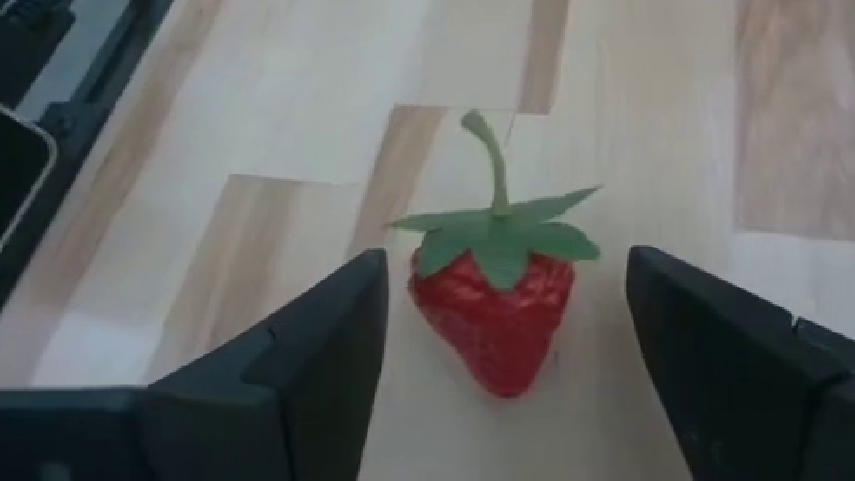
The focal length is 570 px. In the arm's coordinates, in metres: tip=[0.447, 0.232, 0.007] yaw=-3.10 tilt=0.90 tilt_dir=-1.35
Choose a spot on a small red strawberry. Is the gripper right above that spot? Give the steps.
Small red strawberry: at (494, 304)
Going straight down, the gripper lands at: (510, 267)
Error right in the picture ≈ -0.001 m
Error up in the picture ≈ -0.010 m
Picture right, in the arm's axes = (cos(yaw), sin(yaw)) = (cos(-3.10), sin(-3.10)) = (-0.999, -0.042)
Picture up, in the arm's axes = (-sin(yaw), cos(yaw)) = (0.042, -0.999)
Move = error right × picture right + error up × picture up = -0.001 × (-0.999, -0.042) + (-0.010) × (0.042, -0.999) = (0.001, 0.010) m
New position = tip + move = (0.447, 0.232) + (0.001, 0.010) = (0.448, 0.242) m
Length of the move = √(0.001² + 0.010²) = 0.010 m
Lined up (within 0.02 m)? 0.010 < 0.02, so yes
